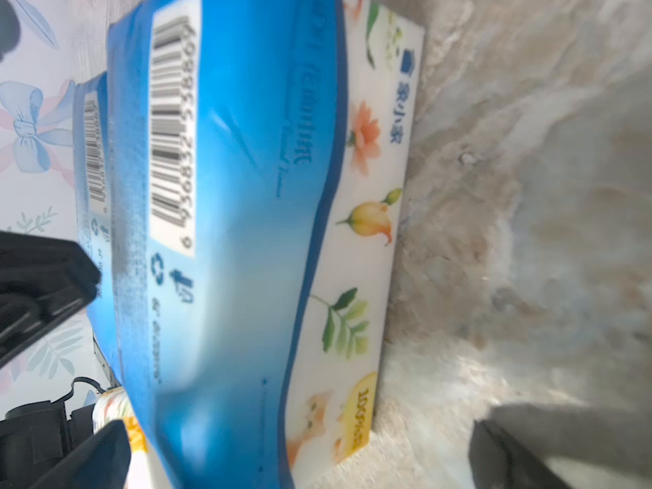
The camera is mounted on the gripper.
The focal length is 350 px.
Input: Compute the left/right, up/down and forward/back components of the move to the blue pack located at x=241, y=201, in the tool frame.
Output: 0.6 inches to the left / 2.4 inches up / 0.3 inches forward
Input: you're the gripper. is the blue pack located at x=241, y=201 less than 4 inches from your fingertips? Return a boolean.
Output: true
